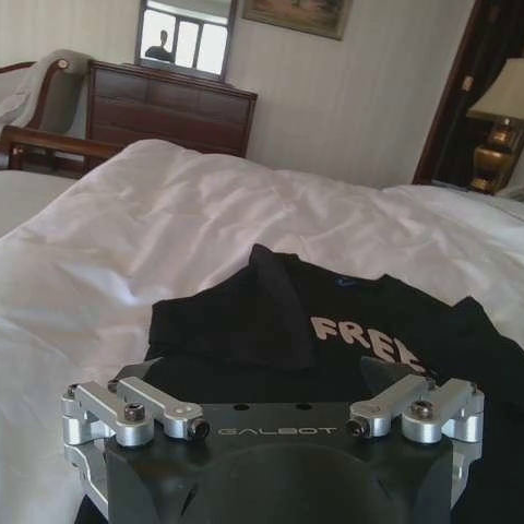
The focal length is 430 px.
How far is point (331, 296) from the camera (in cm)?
63.4
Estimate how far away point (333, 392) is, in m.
0.42
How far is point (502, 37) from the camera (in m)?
3.24
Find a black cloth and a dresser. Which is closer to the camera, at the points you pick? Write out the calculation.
Black cloth: at (284, 332), depth ≈ 49.8 cm
Dresser: at (138, 103), depth ≈ 299.0 cm
Compare the depths: 49.8 < 299.0
Answer: black cloth
